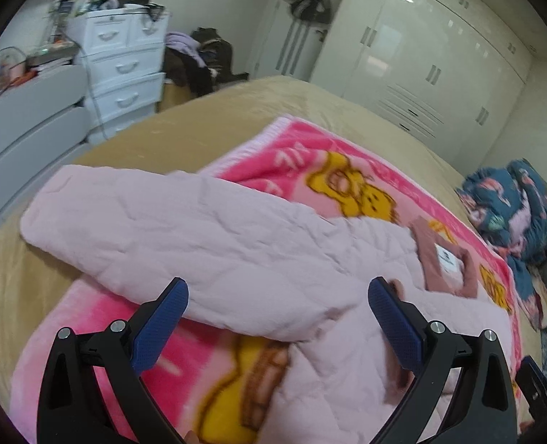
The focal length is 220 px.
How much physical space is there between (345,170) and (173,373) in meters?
0.501

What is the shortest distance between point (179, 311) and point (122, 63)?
48.97 inches

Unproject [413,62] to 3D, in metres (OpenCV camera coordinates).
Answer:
(1.466, -1.674, 1.503)

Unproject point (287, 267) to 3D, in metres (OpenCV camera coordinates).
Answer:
(0.015, 0.048, 0.226)

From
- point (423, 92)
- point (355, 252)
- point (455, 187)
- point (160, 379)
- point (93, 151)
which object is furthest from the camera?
point (423, 92)

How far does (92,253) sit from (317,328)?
0.820 feet

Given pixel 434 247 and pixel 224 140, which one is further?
pixel 224 140

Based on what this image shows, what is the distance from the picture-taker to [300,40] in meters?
2.188

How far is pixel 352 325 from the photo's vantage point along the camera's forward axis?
210 mm

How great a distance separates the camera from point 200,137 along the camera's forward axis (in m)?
0.440

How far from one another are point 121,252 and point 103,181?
4.90 inches

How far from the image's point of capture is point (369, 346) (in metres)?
0.202

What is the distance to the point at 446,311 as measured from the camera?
0.715 ft

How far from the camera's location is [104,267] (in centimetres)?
17.0

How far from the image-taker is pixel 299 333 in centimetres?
20.0

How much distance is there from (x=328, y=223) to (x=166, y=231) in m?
0.208

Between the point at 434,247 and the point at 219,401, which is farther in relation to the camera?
the point at 434,247

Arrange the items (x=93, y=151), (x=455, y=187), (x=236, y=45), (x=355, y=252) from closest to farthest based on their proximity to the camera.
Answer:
(x=355, y=252), (x=93, y=151), (x=455, y=187), (x=236, y=45)

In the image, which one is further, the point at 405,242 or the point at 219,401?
the point at 405,242

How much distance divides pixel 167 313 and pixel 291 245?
0.179 m

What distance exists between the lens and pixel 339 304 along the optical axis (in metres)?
0.219

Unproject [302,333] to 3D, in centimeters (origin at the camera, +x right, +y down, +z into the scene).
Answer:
(2.9, 11.4, 20.2)

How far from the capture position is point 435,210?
558mm
